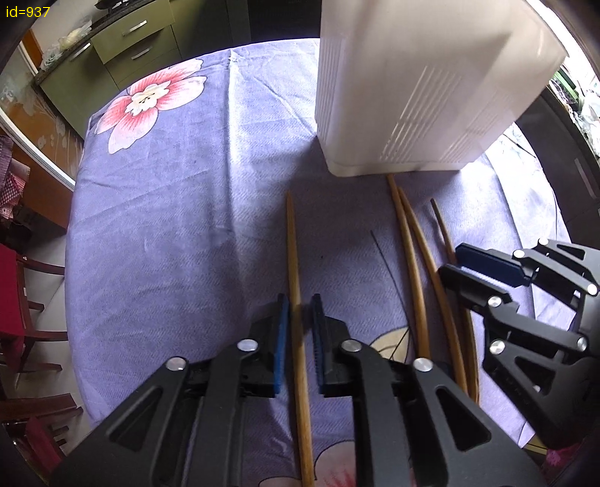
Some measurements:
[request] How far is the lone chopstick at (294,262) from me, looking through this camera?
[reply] 5.4 inches
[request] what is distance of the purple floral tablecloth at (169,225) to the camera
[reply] 5.7 inches
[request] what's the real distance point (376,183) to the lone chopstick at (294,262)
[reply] 3.2 inches
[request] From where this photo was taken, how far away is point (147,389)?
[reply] 2.0 inches
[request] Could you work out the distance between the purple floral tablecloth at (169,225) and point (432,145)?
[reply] 7.4 inches
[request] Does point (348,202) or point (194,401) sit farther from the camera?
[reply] point (348,202)
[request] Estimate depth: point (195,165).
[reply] 6.2 inches
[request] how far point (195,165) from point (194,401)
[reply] 6.2 inches
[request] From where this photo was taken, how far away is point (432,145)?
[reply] 4.9 inches
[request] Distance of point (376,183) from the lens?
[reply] 6.1 inches
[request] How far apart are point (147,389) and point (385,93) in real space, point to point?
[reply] 5.8 inches
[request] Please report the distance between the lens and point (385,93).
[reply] 3.2 inches
